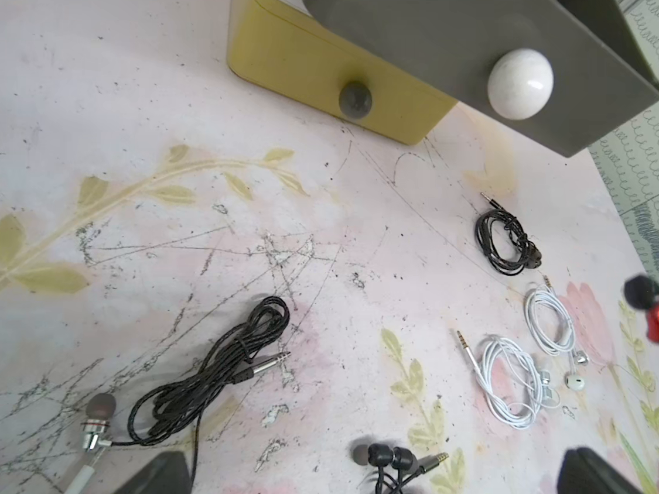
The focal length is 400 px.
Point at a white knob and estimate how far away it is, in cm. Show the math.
Pixel: (520, 81)
Opposite edges: (488, 84), (552, 84)
Apparent size = 552 - 488 = 64 px
True size ≈ 2.8 cm
Distance = focal length × true size / apparent size = 400 × 2.8 / 64 = 17.5 cm
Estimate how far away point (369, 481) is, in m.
0.25
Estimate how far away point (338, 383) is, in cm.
26.5
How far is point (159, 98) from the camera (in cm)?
27.5
